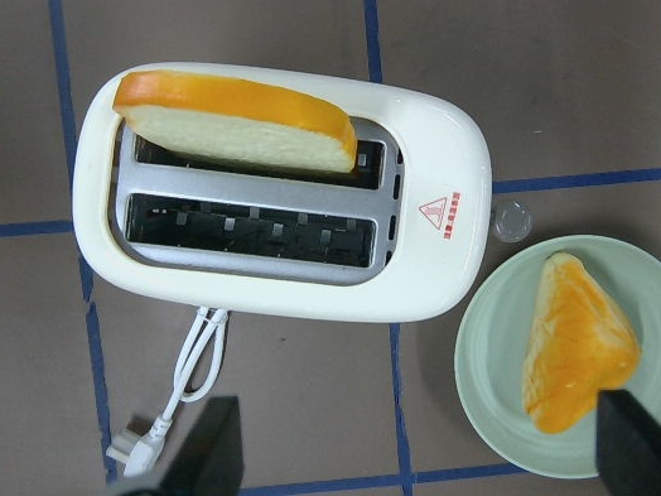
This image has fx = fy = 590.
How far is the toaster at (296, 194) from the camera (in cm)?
30.9
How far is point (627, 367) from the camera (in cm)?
44.9
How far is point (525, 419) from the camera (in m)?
0.490
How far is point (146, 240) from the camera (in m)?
0.318
